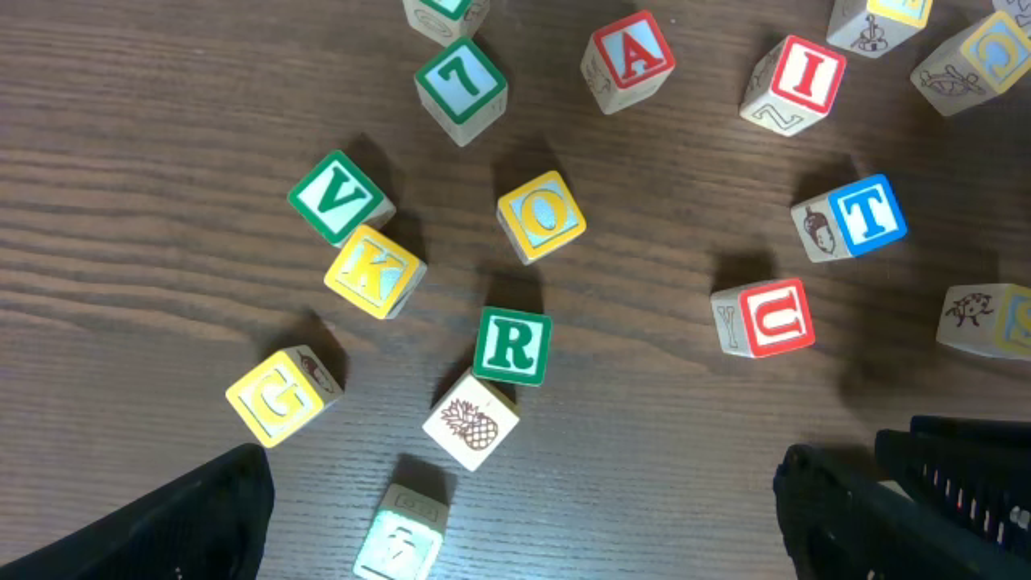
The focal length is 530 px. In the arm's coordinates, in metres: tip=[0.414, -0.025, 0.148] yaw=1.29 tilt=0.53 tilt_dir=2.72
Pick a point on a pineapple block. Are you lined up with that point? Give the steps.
Pineapple block: pixel (474, 418)
Where the gripper would land: (493, 391)
Error right in the picture ≈ -0.007 m
Error up in the picture ≈ -0.010 m
Picture right, in the arm's axes = (cos(yaw), sin(yaw)) = (cos(1.29), sin(1.29)) = (0.277, 0.961)
Picture up, in the arm's axes = (-sin(yaw), cos(yaw)) = (-0.961, 0.277)
Move = error right × picture right + error up × picture up = -0.007 × (0.277, 0.961) + (-0.010) × (-0.961, 0.277) = (0.008, -0.009) m
Target = tip + move = (0.414, -0.025) + (0.008, -0.009) = (0.422, -0.034) m
Distance to move = √(0.008² + (-0.009)²) = 0.012 m
Lined up (within 0.02 m)? 0.012 < 0.02, so yes
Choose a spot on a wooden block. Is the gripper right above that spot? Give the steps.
Wooden block: pixel (281, 395)
Where the gripper would land: (493, 391)
Error right in the picture ≈ -0.087 m
Error up in the picture ≈ -0.002 m
Picture right, in the arm's axes = (cos(yaw), sin(yaw)) = (cos(1.29), sin(1.29)) = (0.277, 0.961)
Picture up, in the arm's axes = (-sin(yaw), cos(yaw)) = (-0.961, 0.277)
Move = error right × picture right + error up × picture up = -0.087 × (0.277, 0.961) + (-0.002) × (-0.961, 0.277) = (-0.022, -0.084) m
Target = tip + move = (0.414, -0.025) + (-0.022, -0.084) = (0.392, -0.109) m
Distance to move = √((-0.022)² + (-0.084)²) = 0.087 m
Lined up (within 0.02 m)? 0.087 ≥ 0.02, so no
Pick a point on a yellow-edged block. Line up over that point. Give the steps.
Yellow-edged block: pixel (377, 271)
Where the gripper would land: (493, 391)
Error right in the picture ≈ -0.049 m
Error up in the picture ≈ 0.049 m
Picture right, in the arm's axes = (cos(yaw), sin(yaw)) = (cos(1.29), sin(1.29)) = (0.277, 0.961)
Picture up, in the arm's axes = (-sin(yaw), cos(yaw)) = (-0.961, 0.277)
Move = error right × picture right + error up × picture up = -0.049 × (0.277, 0.961) + 0.049 × (-0.961, 0.277) = (-0.061, -0.034) m
Target = tip + move = (0.414, -0.025) + (-0.061, -0.034) = (0.353, -0.059) m
Distance to move = √((-0.061)² + (-0.034)²) = 0.070 m
Already lined up (within 0.02 m)? 0.070 ≥ 0.02, so no
